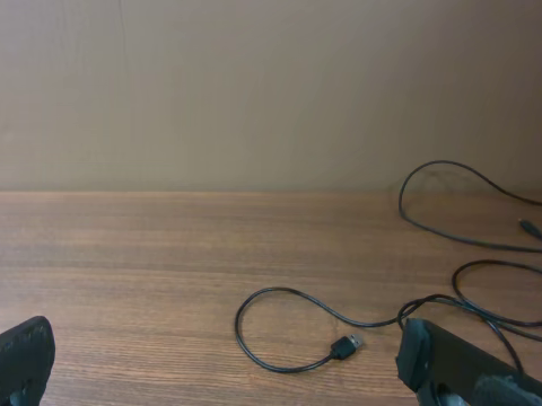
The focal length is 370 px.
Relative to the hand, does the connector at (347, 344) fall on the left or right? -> Right
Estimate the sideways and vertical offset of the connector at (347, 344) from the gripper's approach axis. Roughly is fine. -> 4 inches to the right / 7 inches down
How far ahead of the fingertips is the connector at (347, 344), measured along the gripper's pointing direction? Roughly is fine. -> About 7 inches
